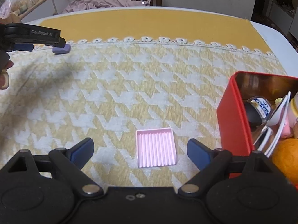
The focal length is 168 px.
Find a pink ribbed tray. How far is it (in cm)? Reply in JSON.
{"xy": [156, 147], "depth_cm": 18.5}
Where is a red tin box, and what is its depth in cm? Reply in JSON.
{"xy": [230, 114], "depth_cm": 16.3}
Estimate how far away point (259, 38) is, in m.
0.33
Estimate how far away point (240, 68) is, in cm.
26.0
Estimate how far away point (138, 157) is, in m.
0.18
